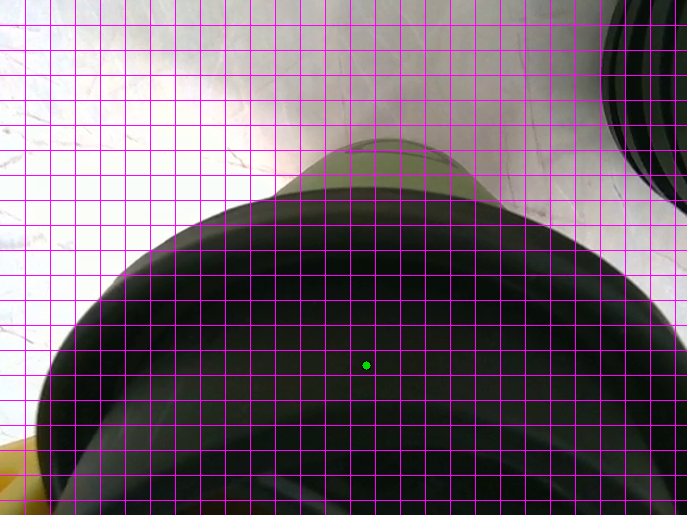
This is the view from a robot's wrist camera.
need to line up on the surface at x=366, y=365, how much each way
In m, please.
left: 0.001, up: 0.046
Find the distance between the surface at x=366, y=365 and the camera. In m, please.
0.042
